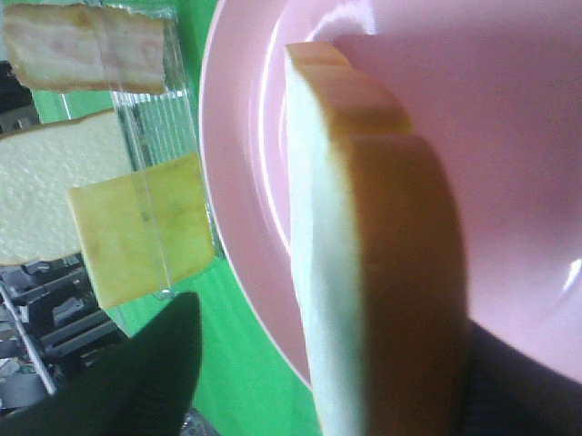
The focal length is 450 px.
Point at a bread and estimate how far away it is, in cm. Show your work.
Position in the image: (74, 47)
Opposite edges: (6, 47), (162, 50)
Size in pixels = √((162 − 6)² + (50 − 47)²) = 156 px
Physical size ≈ 8.0 cm
Distance from the camera = focal length × physical size / size in pixels = 450 × 8.0 / 156 = 23.1 cm
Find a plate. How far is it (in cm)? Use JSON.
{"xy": [484, 73], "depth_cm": 13.5}
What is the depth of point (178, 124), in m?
0.297
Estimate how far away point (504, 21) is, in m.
0.126
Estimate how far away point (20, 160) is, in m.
0.316
